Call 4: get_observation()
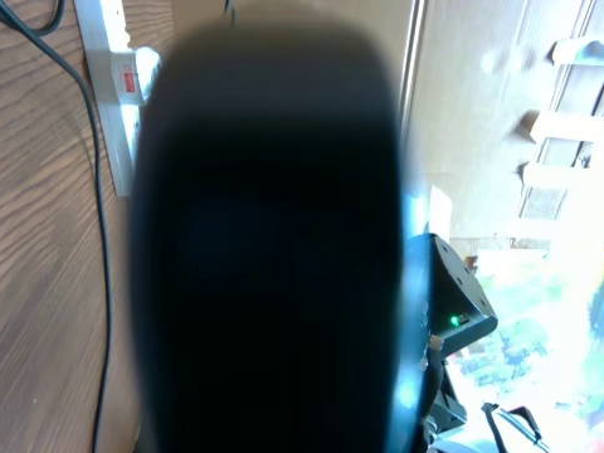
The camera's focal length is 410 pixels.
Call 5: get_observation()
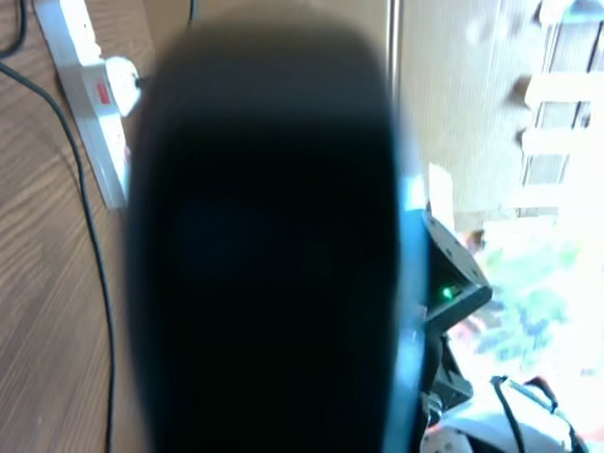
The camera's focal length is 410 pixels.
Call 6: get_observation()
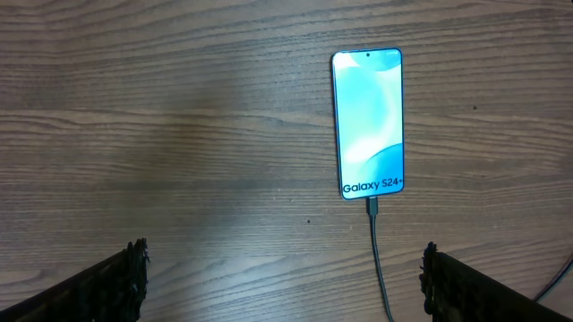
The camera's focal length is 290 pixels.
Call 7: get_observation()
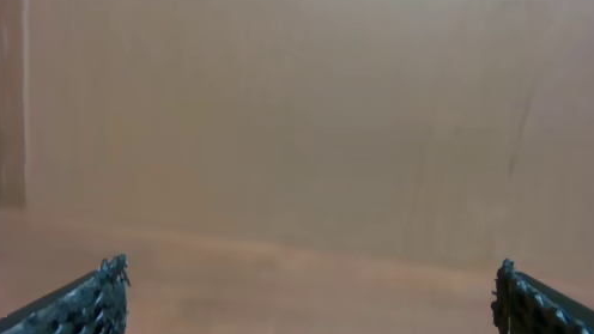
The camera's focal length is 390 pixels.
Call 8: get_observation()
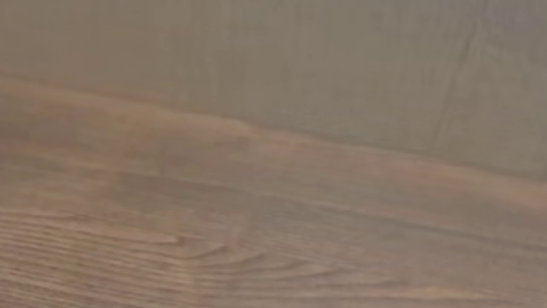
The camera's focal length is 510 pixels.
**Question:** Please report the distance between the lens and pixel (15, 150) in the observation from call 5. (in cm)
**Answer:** roughly 28.3 cm

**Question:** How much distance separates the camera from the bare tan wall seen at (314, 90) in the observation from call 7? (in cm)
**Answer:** roughly 62.1 cm

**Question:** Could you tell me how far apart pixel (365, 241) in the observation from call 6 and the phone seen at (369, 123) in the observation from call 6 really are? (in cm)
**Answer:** roughly 14.0 cm

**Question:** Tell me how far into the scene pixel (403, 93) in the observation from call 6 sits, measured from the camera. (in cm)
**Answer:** roughly 31.8 cm

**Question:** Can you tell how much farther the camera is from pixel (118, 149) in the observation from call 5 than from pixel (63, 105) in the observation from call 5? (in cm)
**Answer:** roughly 5.7 cm

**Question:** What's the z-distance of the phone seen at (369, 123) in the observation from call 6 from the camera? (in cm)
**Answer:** roughly 31.0 cm

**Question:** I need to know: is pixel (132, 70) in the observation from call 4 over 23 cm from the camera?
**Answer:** yes

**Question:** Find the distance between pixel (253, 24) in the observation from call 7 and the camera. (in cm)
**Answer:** roughly 60.4 cm

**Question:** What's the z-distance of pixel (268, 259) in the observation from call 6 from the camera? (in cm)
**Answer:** roughly 33.3 cm

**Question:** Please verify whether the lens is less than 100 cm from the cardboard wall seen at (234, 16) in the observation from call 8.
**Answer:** yes

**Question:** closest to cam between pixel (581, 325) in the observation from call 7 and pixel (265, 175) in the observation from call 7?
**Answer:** pixel (581, 325) in the observation from call 7

